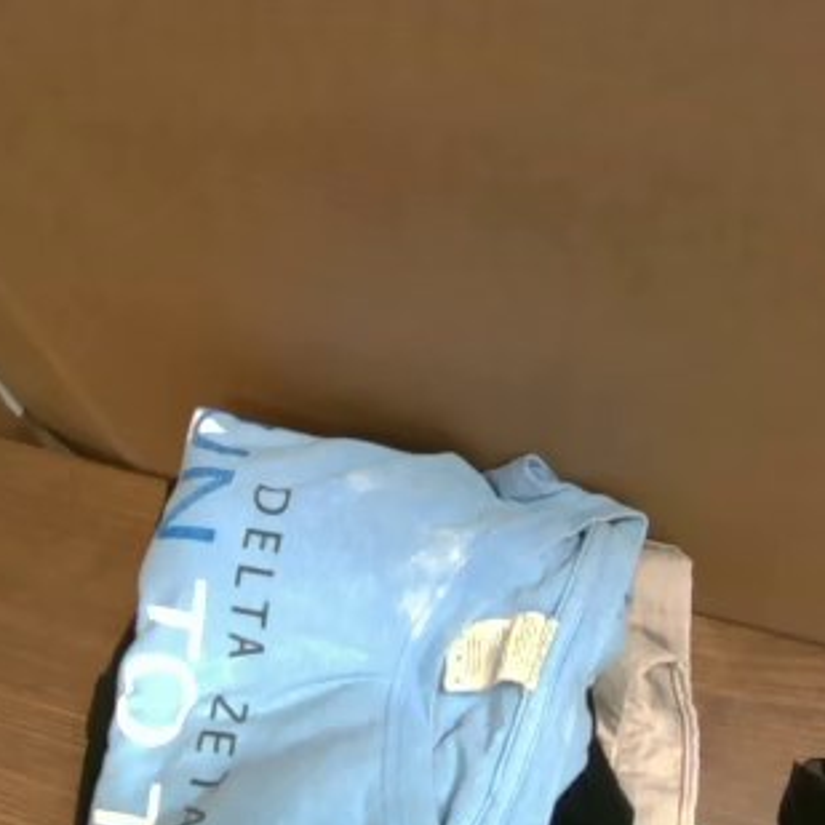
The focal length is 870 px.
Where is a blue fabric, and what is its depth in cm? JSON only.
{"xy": [329, 791], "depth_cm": 30.3}
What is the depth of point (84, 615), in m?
0.522
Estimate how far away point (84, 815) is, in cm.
39.0
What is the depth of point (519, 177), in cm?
25.2
